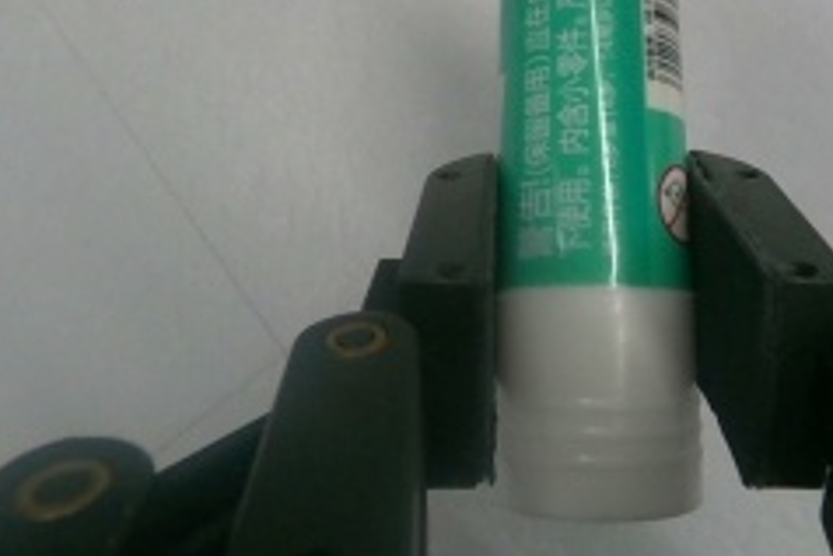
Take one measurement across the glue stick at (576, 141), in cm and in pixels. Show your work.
True size ≈ 2.1 cm
Edge pixels: (502, 144), (684, 139)
Size in the image = sqrt((684 - 502)^2 + (144 - 139)^2) = 182 px
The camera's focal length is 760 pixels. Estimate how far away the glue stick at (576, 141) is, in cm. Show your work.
Depth = focal length * true size / size in the image = 760 * 2.1 / 182 = 8.8 cm
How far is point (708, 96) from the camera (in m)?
0.175
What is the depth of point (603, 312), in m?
0.082
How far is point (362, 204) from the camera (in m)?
0.169
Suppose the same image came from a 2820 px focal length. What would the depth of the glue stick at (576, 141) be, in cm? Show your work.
Depth = focal length * true size / size in the image = 2820 * 2.1 / 182 = 32.5 cm
